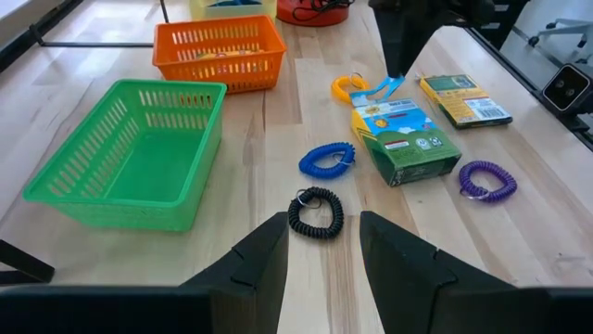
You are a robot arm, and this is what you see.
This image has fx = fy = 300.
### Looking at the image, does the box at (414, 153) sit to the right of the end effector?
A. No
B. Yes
B

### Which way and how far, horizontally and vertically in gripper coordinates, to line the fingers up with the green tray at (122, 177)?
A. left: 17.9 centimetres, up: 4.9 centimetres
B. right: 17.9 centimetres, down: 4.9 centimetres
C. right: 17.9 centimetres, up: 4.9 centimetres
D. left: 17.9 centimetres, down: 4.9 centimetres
D

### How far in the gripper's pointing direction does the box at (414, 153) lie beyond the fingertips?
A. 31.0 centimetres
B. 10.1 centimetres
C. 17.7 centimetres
C

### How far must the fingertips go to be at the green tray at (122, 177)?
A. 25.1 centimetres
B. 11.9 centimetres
A

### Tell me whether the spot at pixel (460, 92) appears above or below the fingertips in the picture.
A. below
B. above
B

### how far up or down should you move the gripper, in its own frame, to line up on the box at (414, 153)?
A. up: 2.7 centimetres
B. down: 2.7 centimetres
B

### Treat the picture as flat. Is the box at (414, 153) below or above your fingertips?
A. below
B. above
B

